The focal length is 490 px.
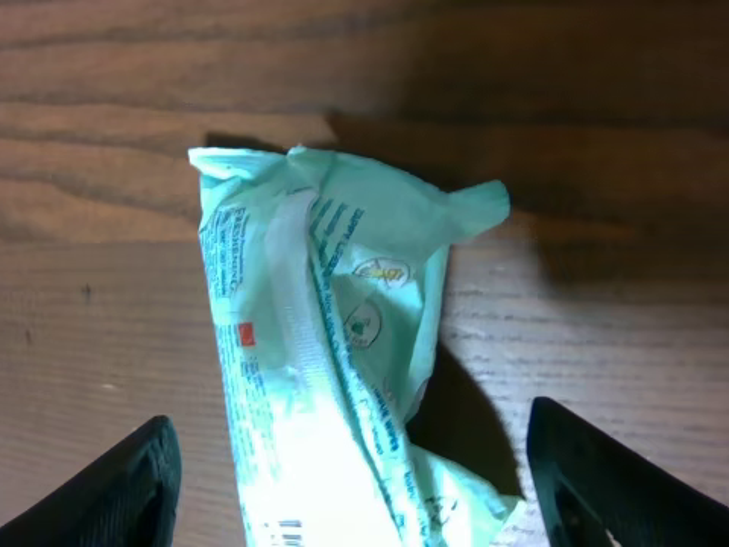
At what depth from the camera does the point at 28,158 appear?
6.10 inches

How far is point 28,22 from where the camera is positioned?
142mm

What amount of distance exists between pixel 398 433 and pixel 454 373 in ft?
0.11

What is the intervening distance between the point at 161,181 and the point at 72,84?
0.04m

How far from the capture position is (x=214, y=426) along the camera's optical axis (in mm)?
160

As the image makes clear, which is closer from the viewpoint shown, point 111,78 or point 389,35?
point 389,35

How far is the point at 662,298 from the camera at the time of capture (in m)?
0.11

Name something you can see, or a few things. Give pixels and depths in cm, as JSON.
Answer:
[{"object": "packet", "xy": [319, 365], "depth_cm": 9.8}]

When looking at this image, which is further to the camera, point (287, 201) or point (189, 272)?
point (189, 272)

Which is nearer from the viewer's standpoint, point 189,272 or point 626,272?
point 626,272

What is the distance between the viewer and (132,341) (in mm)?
162

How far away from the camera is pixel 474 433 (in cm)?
13.5

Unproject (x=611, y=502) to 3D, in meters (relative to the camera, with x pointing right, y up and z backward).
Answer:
(0.035, -0.032, -0.071)

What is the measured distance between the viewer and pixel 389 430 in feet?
0.34

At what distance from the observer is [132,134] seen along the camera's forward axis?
14.2 centimetres

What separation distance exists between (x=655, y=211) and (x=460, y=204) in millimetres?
42

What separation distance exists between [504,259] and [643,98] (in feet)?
0.14

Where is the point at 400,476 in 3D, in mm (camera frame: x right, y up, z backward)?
(7, -43, -105)
